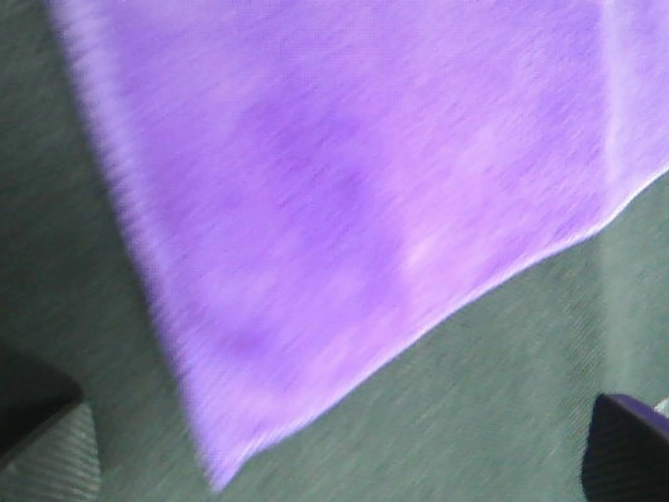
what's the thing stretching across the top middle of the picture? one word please cloth
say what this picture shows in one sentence a blurry close-up of a purple cloth with a pointed corner, lying on a dark greenish-grey surface.
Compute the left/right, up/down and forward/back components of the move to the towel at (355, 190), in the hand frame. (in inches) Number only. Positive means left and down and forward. 0, -1, 2
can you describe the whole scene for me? a soft-looking purple cloth fills much of the upper part of the view, with one corner pointing down toward the bottom left. it's on a dark greenish-grey surface, and the shot is a bit blurred. dark gripper parts poke in at the lower left and lower right edges.
